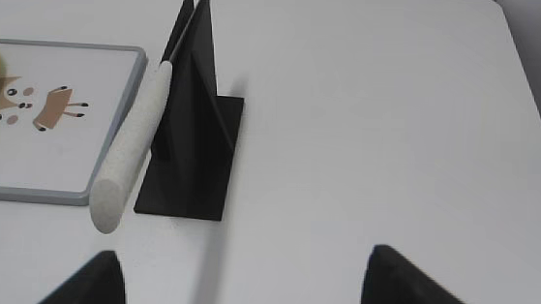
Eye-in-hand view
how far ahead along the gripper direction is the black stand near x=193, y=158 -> Along the tool axis, the black stand near x=193, y=158 sits beyond the tool tip by 0.282 m.
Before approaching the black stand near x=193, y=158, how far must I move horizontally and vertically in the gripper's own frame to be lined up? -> The sideways and vertical offset from the gripper's axis to the black stand near x=193, y=158 is 0.040 m to the left and 0.072 m down.
